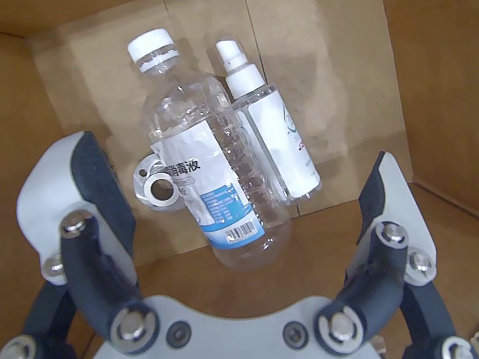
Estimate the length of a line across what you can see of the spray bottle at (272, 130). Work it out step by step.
Real size ≈ 13.6 cm
Edge pixels: (224, 40), (307, 197)
Apparent size = √((307 − 224)² + (197 − 40)²) = 178 px
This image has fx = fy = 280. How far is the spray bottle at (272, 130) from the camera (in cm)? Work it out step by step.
Distance from the camera = focal length × real size / apparent size = 280 × 13.6 / 178 = 21.4 cm
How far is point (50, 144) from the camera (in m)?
0.215
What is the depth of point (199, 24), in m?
0.227
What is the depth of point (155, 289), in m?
0.226
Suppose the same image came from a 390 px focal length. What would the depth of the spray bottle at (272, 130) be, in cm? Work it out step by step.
Distance from the camera = focal length × real size / apparent size = 390 × 13.6 / 178 = 29.8 cm
